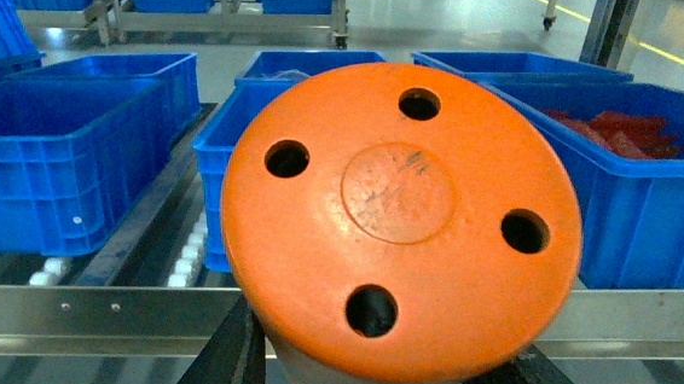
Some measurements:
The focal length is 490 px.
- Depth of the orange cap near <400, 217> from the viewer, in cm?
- Somewhere near 6.6 cm.
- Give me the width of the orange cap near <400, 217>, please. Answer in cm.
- My estimate is 5.0 cm.
